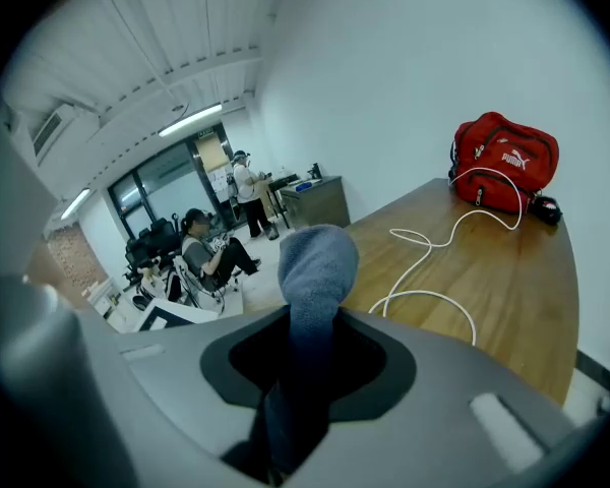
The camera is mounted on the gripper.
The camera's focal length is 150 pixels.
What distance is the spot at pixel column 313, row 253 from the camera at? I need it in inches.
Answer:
Maybe 4.0 inches.
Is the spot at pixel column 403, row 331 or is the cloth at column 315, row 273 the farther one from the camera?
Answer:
Farther: the cloth at column 315, row 273
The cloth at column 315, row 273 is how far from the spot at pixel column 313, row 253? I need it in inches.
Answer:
Looks like 0.6 inches.
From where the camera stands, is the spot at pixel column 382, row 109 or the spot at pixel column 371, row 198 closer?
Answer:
The spot at pixel column 382, row 109 sits closer.
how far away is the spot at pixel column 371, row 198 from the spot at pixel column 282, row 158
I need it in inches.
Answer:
Approximately 82.3 inches.
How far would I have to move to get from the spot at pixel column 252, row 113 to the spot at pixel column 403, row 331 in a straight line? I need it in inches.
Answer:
That's roughly 160.0 inches.
